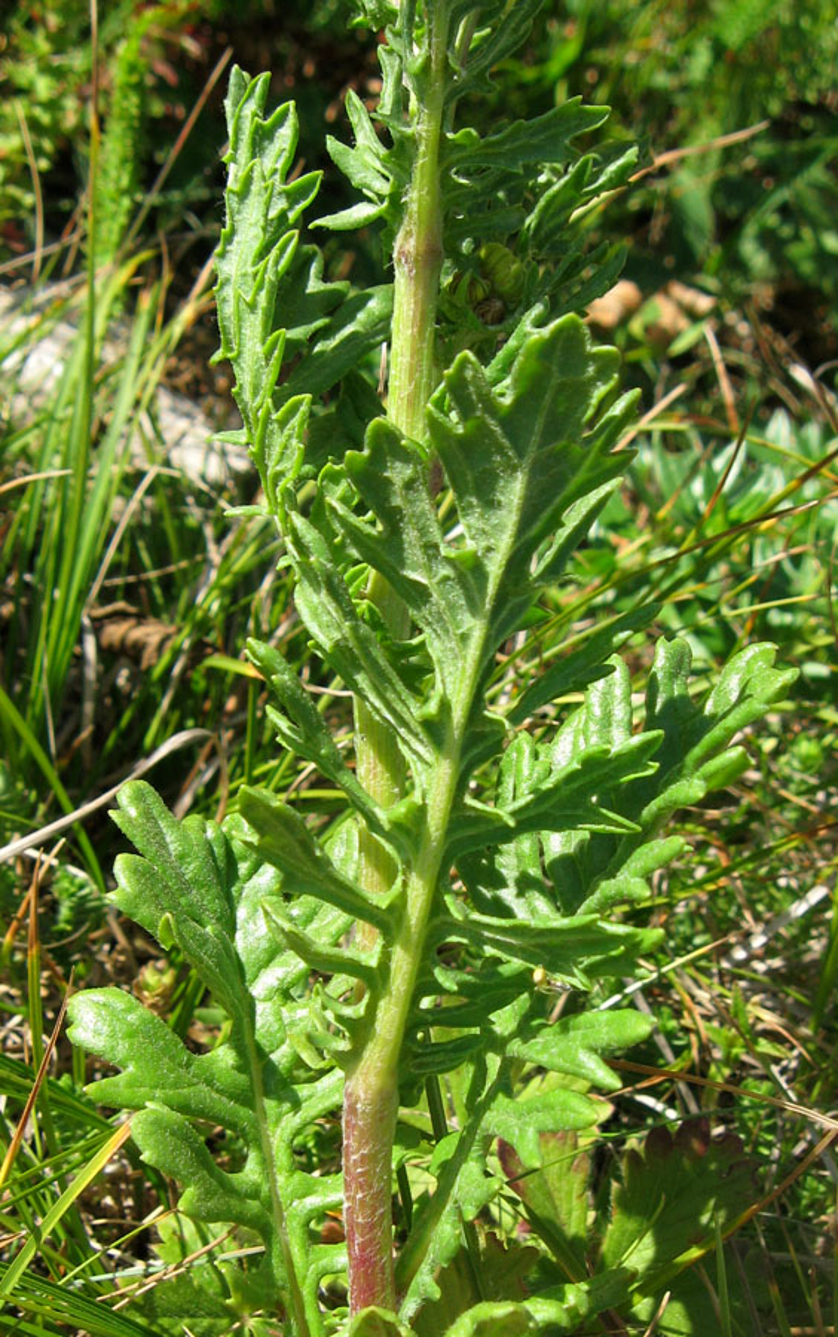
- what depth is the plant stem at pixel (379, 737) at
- about 28.4 cm
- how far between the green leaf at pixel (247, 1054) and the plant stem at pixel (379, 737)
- about 5.8 cm
